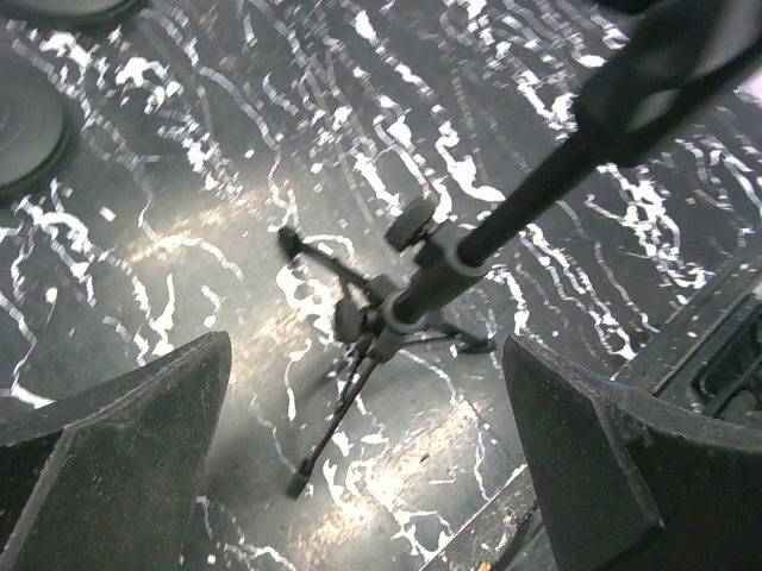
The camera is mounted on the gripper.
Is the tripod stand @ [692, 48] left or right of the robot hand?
Right
